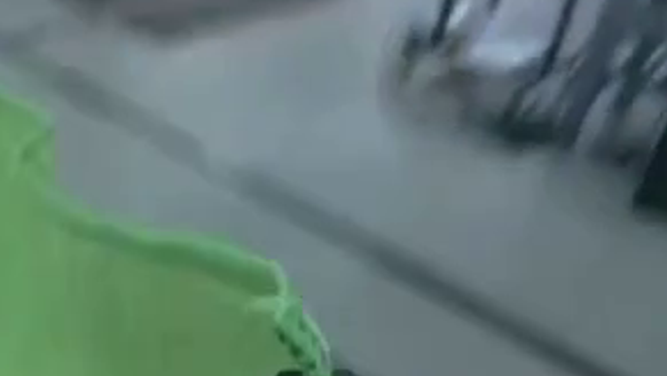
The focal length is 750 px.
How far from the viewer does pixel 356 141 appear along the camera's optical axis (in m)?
2.779

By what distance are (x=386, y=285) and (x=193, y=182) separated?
28.92 inches

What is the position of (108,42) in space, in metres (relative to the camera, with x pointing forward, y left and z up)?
(3.252, 0.988, 0.636)

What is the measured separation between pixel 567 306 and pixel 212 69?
1756 mm

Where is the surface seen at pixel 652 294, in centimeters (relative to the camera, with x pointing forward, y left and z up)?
(219.7, -88.0, -30.5)

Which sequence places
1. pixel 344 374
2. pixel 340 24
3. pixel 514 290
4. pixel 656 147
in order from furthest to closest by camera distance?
pixel 340 24
pixel 656 147
pixel 514 290
pixel 344 374

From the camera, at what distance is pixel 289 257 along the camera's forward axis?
210.6 cm

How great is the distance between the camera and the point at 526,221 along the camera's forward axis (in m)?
2.456

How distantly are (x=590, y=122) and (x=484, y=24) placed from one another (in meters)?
0.746

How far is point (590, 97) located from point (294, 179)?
1.161 m

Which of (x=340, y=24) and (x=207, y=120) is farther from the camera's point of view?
(x=340, y=24)

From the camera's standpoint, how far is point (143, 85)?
294.3 cm

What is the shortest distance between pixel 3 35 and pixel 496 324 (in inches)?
95.74

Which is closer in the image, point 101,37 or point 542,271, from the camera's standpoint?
point 542,271

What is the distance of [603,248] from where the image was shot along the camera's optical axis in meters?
2.368

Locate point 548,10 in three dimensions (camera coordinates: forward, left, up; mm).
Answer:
(3395, -888, 735)

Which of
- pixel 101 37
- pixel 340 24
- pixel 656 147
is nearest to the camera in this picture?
pixel 656 147

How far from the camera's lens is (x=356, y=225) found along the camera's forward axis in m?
2.283

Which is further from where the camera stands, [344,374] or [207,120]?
[207,120]

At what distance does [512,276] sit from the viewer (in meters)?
2.178

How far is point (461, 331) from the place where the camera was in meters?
1.930

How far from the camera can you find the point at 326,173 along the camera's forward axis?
2550 mm
